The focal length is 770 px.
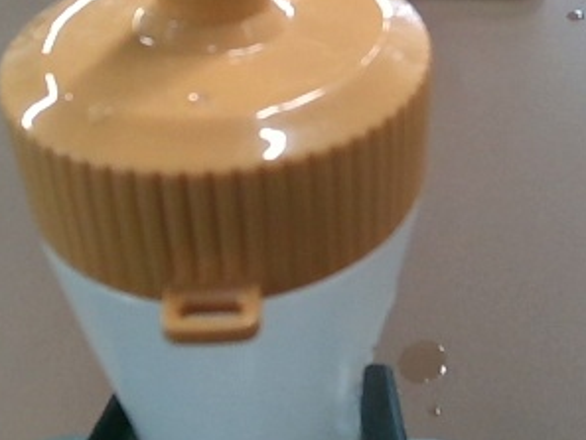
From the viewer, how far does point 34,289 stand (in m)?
0.335

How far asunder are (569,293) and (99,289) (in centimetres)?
23.3

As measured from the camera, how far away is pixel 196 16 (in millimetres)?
80

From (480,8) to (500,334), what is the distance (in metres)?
0.223

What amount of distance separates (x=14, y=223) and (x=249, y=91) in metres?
0.317

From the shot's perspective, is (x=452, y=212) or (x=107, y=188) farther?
(x=452, y=212)

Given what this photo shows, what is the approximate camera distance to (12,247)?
13.99 inches

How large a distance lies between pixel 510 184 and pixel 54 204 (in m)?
0.273

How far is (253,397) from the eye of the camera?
96 mm

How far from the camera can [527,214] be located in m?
0.314

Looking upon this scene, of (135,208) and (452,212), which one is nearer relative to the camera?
(135,208)

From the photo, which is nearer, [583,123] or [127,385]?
[127,385]

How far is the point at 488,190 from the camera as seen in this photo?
12.85 inches

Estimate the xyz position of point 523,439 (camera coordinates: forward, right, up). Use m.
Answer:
(0.249, 0.073, -0.069)

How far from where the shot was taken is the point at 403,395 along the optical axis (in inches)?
10.52

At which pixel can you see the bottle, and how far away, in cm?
(233, 245), 7.8 cm

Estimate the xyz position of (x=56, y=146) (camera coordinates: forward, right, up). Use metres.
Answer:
(0.075, -0.023, 0.007)

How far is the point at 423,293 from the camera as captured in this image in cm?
29.5
